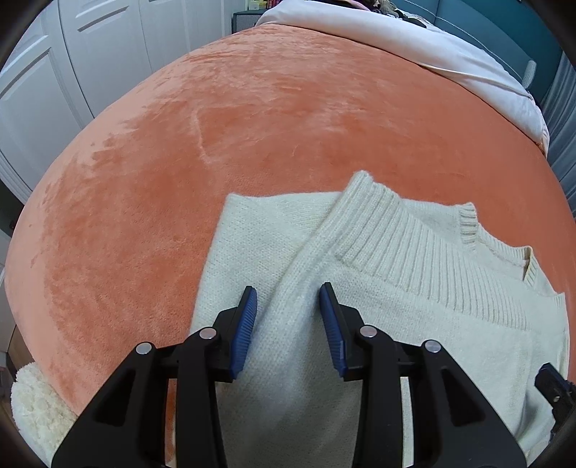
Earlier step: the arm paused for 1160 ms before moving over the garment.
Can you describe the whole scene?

A cream knitted garment lies on a bed or similar soft surface with a rusty orange cover, with white fabric along the far edge. White panelled doors stand at the upper left, and black gripper fingers with blue tips reach in from the bottom.

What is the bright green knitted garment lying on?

The knitted garment is actually cream, not bright green, and it's lying on an orange-brown cover.

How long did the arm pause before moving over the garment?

The arm paused for 1160 ms.

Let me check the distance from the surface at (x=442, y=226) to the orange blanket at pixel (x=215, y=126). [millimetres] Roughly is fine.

242 millimeters

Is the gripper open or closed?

It's open.

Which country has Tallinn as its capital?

Estonia

